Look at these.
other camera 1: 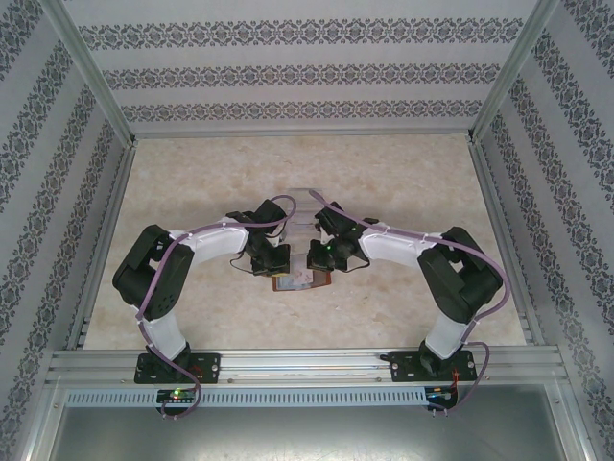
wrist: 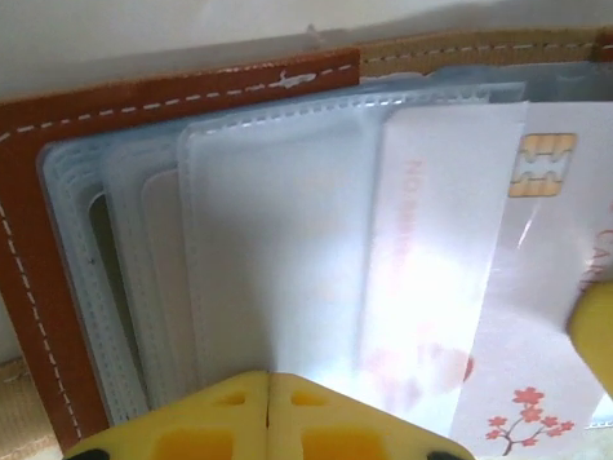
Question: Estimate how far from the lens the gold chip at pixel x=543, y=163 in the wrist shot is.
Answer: 8.6 cm.

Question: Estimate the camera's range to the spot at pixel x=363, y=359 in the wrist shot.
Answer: 10.2 cm.

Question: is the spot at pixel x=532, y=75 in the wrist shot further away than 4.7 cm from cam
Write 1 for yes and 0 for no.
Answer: 1

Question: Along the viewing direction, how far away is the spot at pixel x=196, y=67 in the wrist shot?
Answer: 7.0 cm.

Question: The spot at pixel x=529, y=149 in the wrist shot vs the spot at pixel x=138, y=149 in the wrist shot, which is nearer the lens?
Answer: The spot at pixel x=138, y=149 in the wrist shot.

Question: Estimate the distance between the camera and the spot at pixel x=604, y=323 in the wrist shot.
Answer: 9.8 cm.

